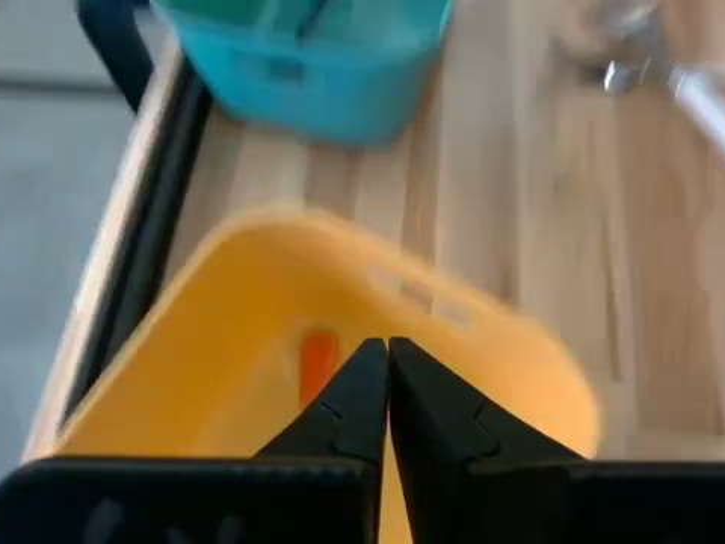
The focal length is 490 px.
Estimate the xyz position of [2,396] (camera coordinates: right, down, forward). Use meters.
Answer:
(-0.836, 0.289, 1.093)

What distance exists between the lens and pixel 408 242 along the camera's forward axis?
0.258m

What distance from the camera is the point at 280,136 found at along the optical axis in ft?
0.939

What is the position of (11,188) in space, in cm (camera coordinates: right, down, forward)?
(-97.9, -23.3, 131.9)

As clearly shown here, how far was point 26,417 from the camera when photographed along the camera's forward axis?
1.075 metres

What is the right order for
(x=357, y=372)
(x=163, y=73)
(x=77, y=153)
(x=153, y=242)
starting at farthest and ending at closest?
(x=77, y=153) > (x=163, y=73) > (x=153, y=242) > (x=357, y=372)

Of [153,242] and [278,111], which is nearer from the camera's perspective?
[153,242]

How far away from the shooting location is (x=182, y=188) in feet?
0.885

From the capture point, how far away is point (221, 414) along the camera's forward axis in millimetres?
219

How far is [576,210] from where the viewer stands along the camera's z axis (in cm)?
26.4

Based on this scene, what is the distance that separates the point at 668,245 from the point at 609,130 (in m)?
0.075

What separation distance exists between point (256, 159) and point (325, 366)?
0.129m

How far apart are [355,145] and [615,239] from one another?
0.148m

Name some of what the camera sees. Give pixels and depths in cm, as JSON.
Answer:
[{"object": "orange handle", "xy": [317, 363], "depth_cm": 22.7}]

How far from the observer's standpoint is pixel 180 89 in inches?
11.17

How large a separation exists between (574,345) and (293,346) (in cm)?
13.4

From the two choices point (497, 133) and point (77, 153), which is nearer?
point (497, 133)

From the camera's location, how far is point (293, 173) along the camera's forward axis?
0.277 meters
